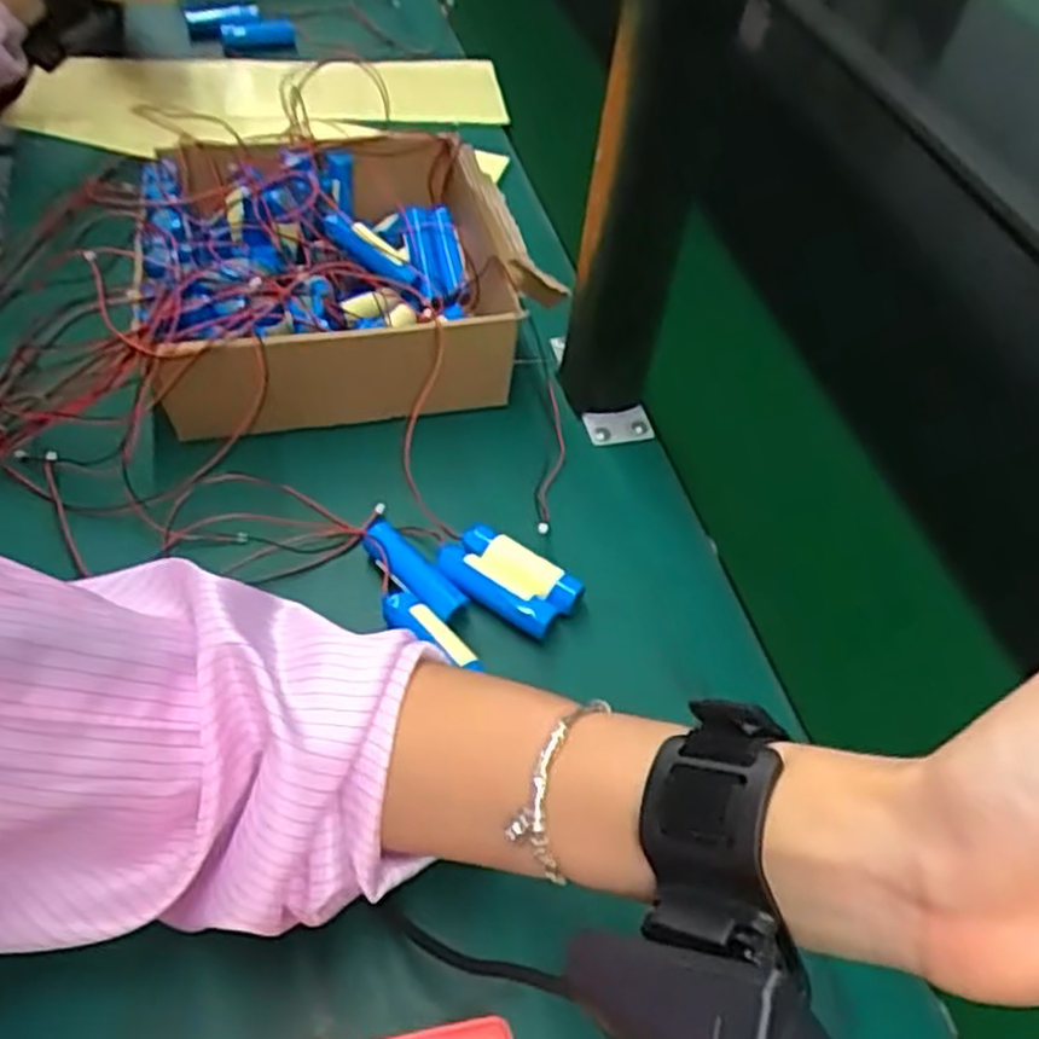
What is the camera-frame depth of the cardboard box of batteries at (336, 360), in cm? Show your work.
Edges: (156, 363), (513, 360)
True size across the view ≈ 21.7 cm
Size in the image = sqrt((513 - 156)^2 + (363 - 360)^2) = 357 px
Focal length ≈ 900 px
Distance from the camera = focal length * true size / size in the image = 900 * 21.7 / 357 = 54.7 cm
